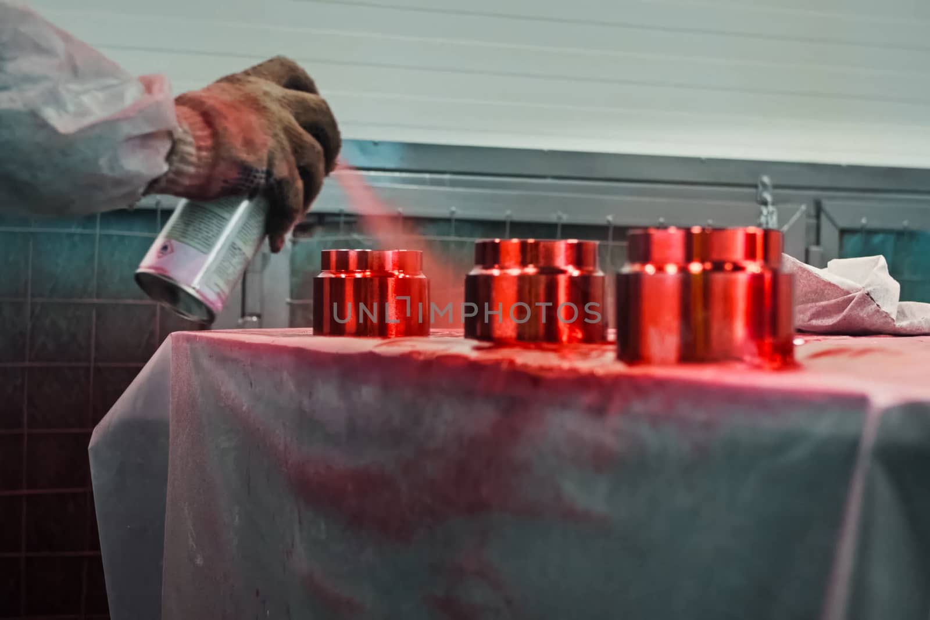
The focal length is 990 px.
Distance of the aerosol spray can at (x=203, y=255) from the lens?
roughly 68.0 centimeters
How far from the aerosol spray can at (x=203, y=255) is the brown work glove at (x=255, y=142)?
roughly 11.3 centimeters
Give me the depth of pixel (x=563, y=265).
roughly 52.3 centimeters
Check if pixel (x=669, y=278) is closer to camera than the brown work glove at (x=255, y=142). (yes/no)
yes
